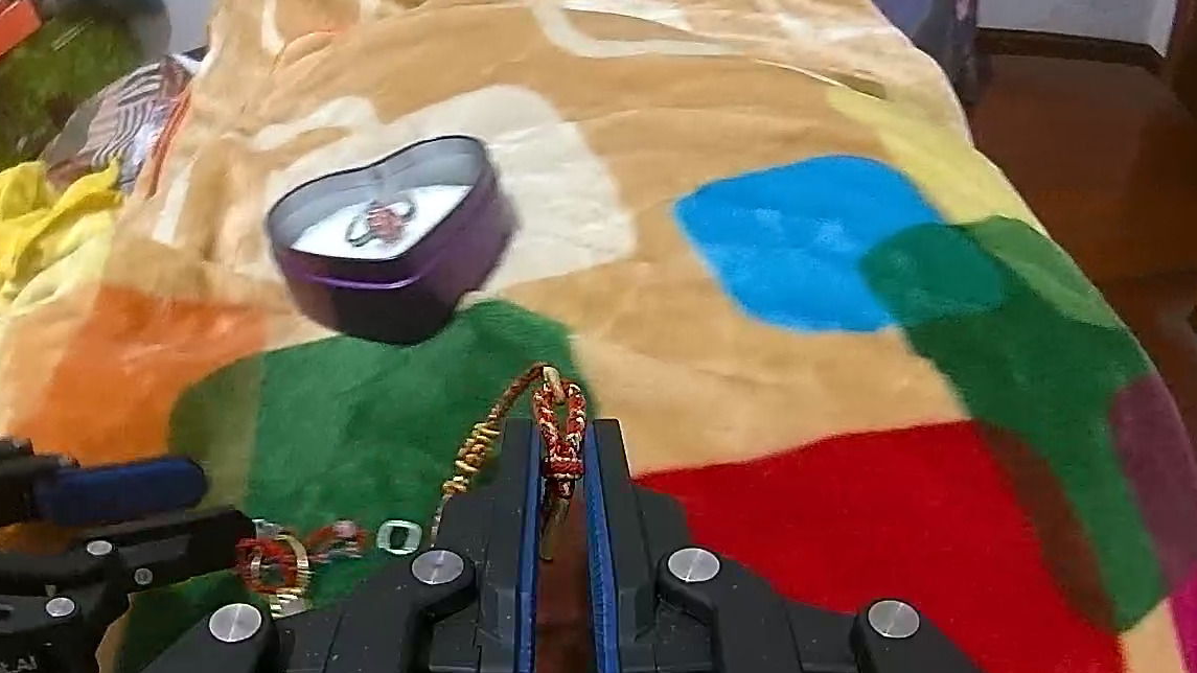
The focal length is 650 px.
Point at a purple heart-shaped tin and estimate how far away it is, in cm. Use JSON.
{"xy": [421, 248], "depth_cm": 21.6}
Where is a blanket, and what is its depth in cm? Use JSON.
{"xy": [833, 338], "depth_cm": 18.5}
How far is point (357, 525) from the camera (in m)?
0.17
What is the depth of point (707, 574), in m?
0.08
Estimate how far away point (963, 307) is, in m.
0.19
